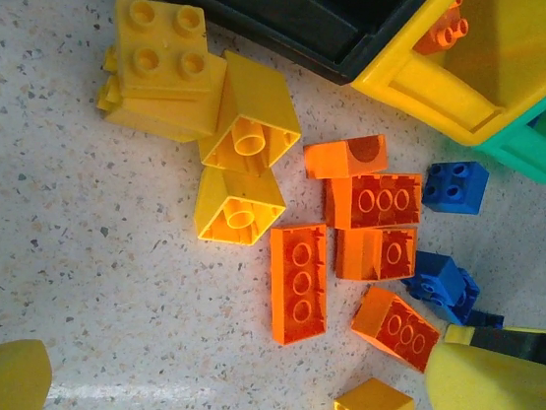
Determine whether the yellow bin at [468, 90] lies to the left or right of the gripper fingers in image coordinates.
right
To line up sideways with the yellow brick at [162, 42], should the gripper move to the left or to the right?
left
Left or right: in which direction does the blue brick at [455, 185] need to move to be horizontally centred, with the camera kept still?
left
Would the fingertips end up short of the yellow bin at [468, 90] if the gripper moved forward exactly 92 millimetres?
yes
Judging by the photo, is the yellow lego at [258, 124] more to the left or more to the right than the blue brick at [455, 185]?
left
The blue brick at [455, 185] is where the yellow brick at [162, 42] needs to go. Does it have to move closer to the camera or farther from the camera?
farther
